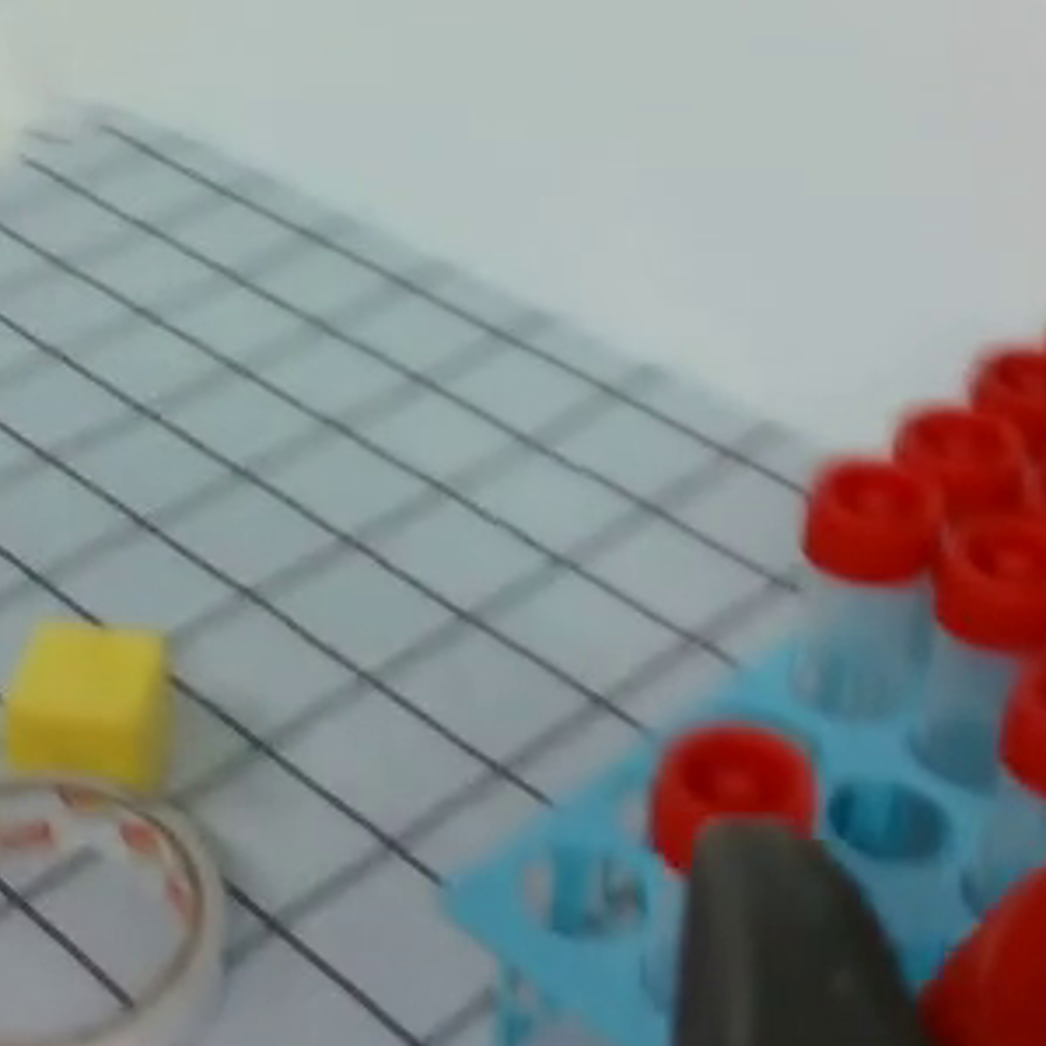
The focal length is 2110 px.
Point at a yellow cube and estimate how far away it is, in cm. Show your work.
Position in the image: (85, 704)
Opposite edges: (10, 689), (168, 716)
Size in the image = √((168 − 10)² + (716 − 689)²) = 160 px
Actual size ≈ 4.2 cm
Distance = focal length × actual size ÷ size in the image = 2110 × 4.2 ÷ 160 = 55.4 cm
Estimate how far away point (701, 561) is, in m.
0.607
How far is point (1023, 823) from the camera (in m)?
0.416
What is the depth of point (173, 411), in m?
0.676
